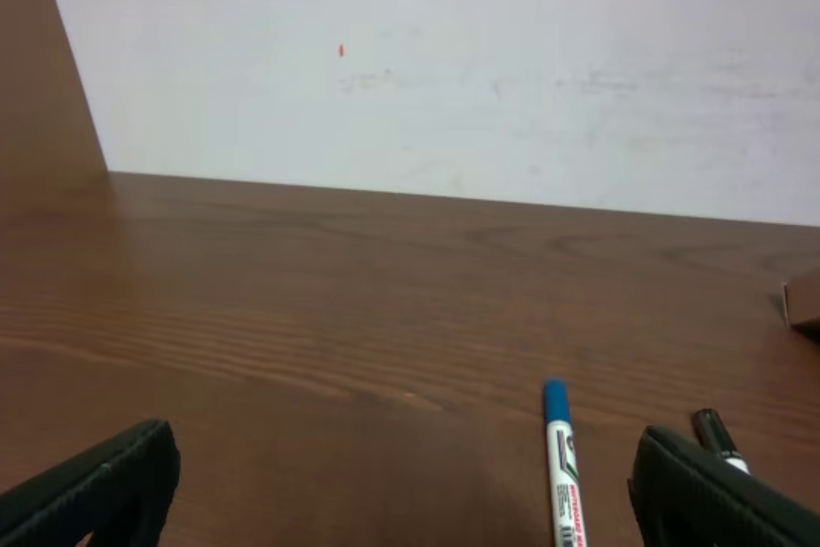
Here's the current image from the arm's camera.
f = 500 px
After mirroring the image top-to-bottom, on which side of the gripper, right or left, would the blue-capped white marker at (562,465) sit?
right
Which side of the frame, right or left, is free of the blue-capped white marker at (562,465)?
left
If you guide a person facing the camera toward the black-capped white marker at (715,438) by clock directions, with 12 straight ahead, is it closer to 3 o'clock or 9 o'clock?
9 o'clock
